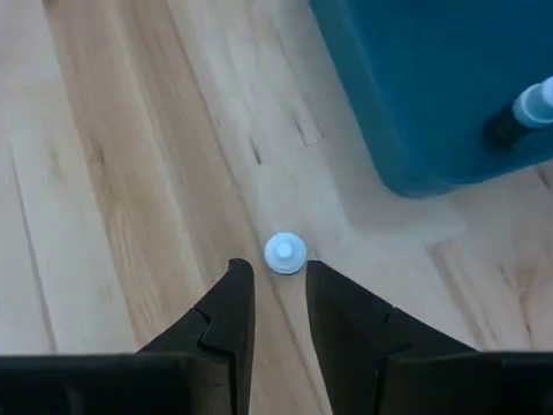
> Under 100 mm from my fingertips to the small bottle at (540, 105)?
No
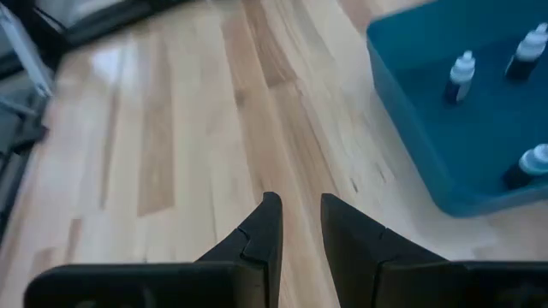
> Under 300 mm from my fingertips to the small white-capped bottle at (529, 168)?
Yes
